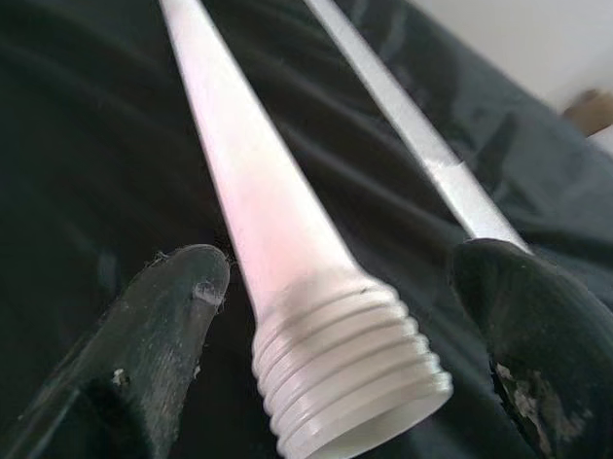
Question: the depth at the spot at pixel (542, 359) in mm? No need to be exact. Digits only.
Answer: 67

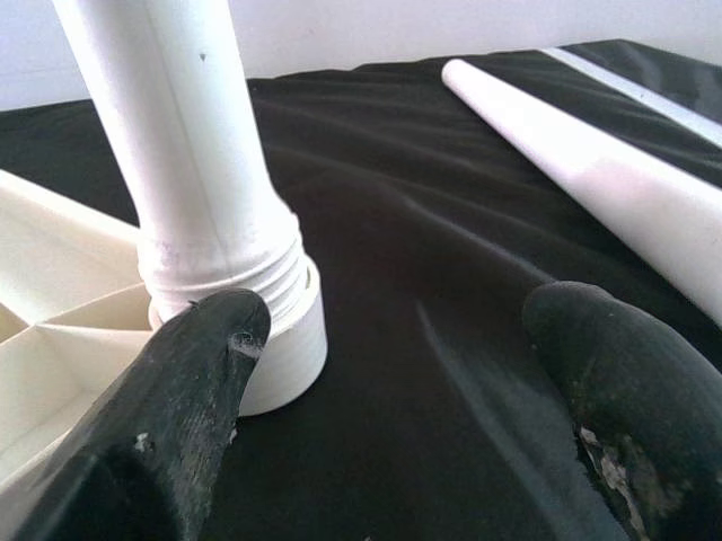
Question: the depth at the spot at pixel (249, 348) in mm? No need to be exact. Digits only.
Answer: 90

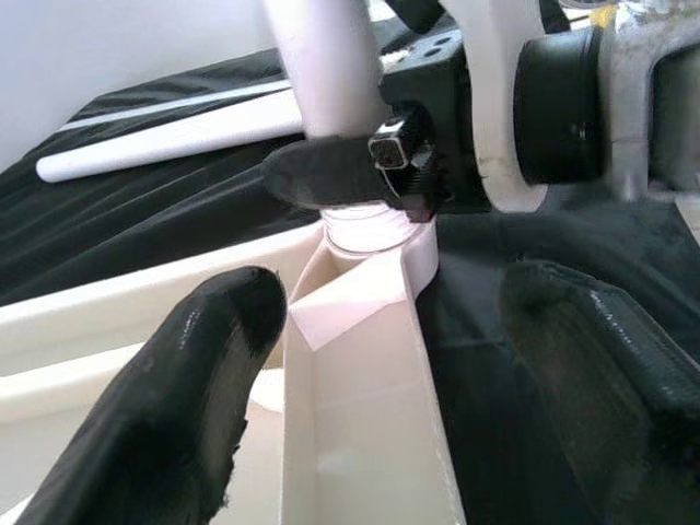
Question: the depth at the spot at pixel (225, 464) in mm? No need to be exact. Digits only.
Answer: 70

